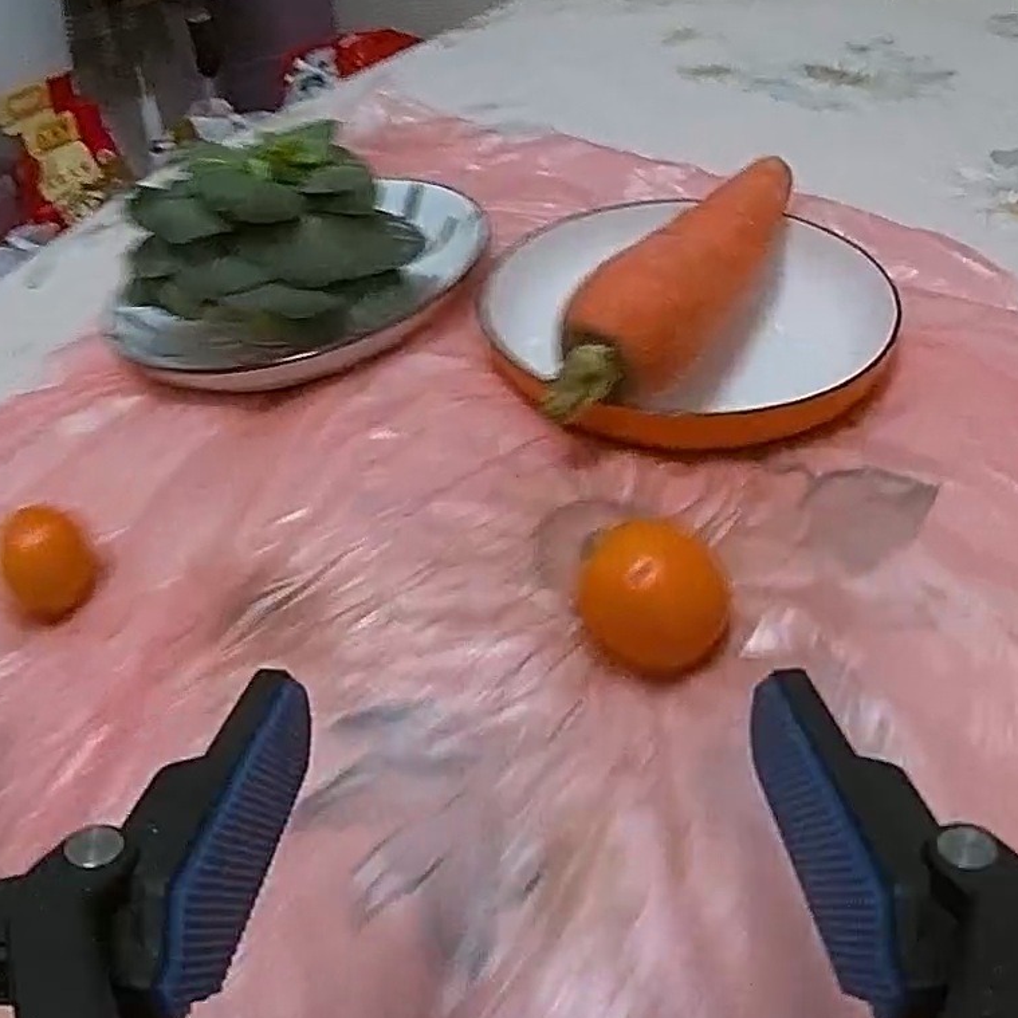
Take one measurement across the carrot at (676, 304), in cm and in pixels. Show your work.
True span ≈ 4.7 cm
Edge pixels: (635, 243), (706, 349)
Apparent span = √((706 − 635)² + (349 − 243)²) = 128 px
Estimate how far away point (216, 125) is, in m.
1.457
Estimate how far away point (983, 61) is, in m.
0.637
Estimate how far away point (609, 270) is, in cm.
28.5
